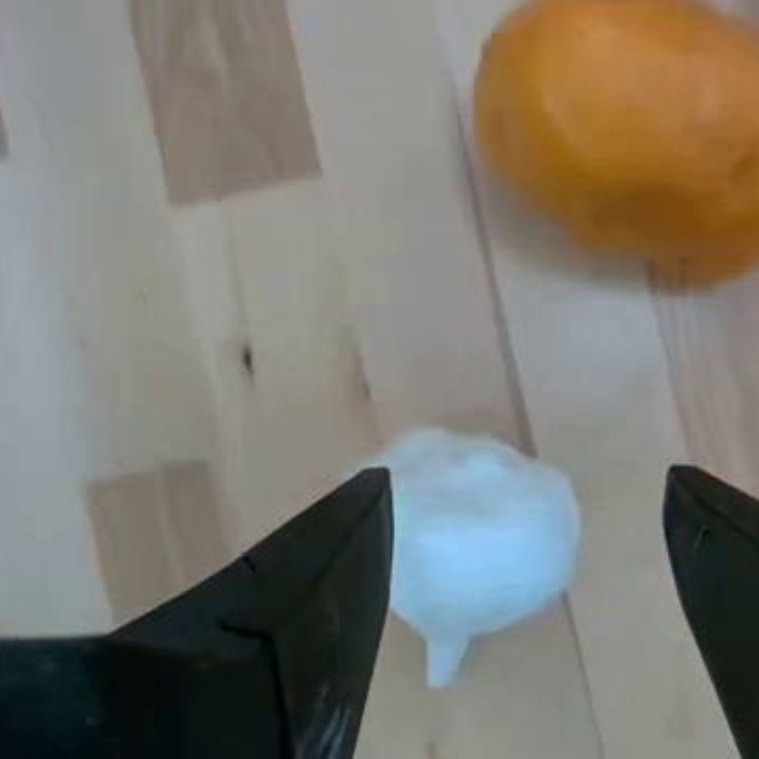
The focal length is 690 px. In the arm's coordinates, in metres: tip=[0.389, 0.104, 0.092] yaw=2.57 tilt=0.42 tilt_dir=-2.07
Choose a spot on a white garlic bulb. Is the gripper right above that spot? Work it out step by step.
White garlic bulb: at (479, 542)
Where the gripper would land: (515, 475)
Offset right in the picture: about -0.008 m
Offset up in the picture: about -0.013 m
Picture right, in the arm's axes = (cos(yaw), sin(yaw)) = (cos(2.57), sin(2.57)) = (-0.841, 0.541)
Picture up, in the arm's axes = (-sin(yaw), cos(yaw)) = (-0.541, -0.841)
Move = offset right * picture right + offset up * picture up = -0.008 * (-0.841, 0.541) + (-0.013) * (-0.541, -0.841) = (0.014, 0.007) m
New position = tip + move = (0.389, 0.104) + (0.014, 0.007) = (0.403, 0.111) m
Distance to move = sqrt(0.014^2 + 0.007^2) = 0.016 m
Lined up (within 0.02 m)? 0.016 < 0.02, so yes
